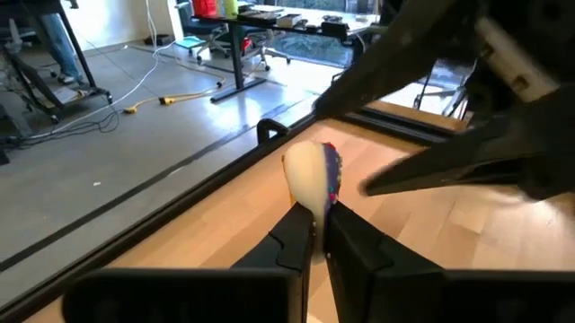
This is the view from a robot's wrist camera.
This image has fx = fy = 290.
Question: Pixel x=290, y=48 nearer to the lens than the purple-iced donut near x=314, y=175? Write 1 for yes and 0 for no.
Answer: 0

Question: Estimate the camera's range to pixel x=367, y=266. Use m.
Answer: It's 0.063 meters away.

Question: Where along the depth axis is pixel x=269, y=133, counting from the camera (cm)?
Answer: Looks like 65.9 centimeters.

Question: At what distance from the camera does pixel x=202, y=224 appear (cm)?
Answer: Depth: 43.3 centimeters.

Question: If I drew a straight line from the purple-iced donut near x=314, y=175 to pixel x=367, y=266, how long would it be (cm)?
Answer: They're about 4.4 centimeters apart.

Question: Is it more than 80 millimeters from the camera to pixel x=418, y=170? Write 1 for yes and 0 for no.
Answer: 1

